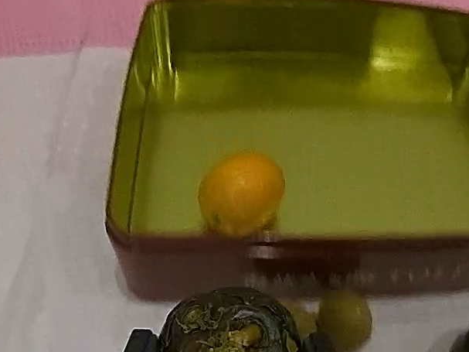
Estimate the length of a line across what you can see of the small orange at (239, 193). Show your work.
Actual size ≈ 3.7 cm
Opposite edges: (200, 183), (280, 204)
Size in pixels = √((280 − 200)² + (204 − 183)²) = 83 px
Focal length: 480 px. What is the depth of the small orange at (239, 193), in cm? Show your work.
Depth = focal length × actual size ÷ size in pixels = 480 × 3.7 ÷ 83 = 21.4 cm
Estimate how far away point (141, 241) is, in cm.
17.1
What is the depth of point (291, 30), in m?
0.29
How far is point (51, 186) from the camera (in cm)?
24.6
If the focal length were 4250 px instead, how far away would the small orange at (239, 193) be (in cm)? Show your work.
Depth = focal length × actual size ÷ size in pixels = 4250 × 3.7 ÷ 83 = 189.5 cm
